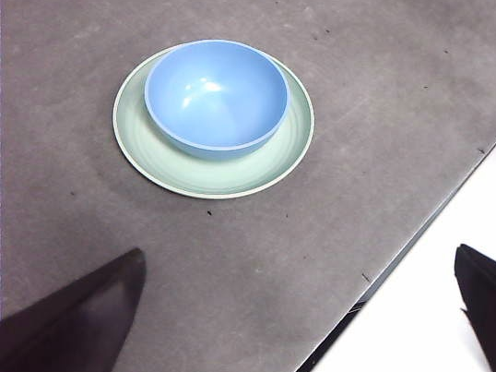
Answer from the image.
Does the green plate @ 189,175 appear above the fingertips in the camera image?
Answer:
Yes.
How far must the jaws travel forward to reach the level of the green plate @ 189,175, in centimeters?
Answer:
26.9 centimeters in the pointing direction.
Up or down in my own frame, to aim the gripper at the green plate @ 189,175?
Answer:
You'd move down.
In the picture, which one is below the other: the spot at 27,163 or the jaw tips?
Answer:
In the picture, the jaw tips are below the spot at 27,163.
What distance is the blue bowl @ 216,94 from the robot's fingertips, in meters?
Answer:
About 0.362 meters from the blue bowl @ 216,94.
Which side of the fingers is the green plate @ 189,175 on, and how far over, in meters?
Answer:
0.110 meters left or so.
